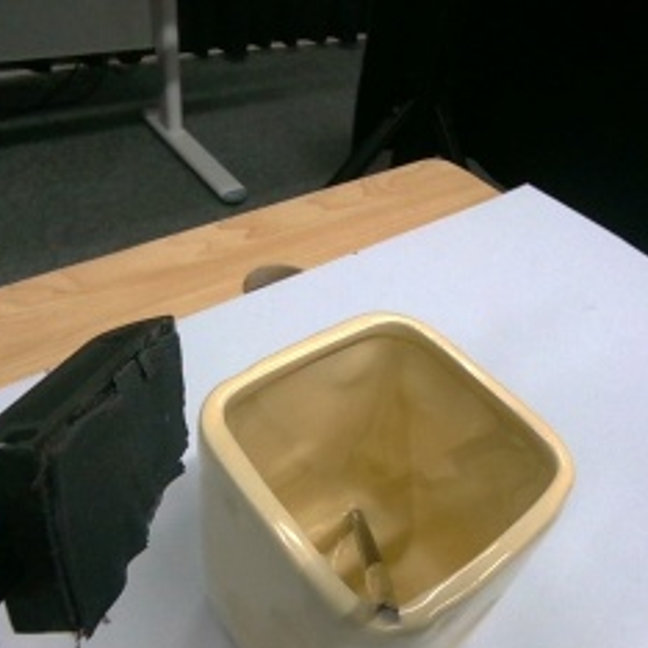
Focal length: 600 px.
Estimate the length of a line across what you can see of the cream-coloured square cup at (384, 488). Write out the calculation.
Physical size ~ 9.7 cm
Edge pixels: (203, 488), (569, 488)
Size in the image = 569 - 203 = 366 px
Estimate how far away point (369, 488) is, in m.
0.248
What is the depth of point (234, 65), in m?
2.143
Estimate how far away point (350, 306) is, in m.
0.365
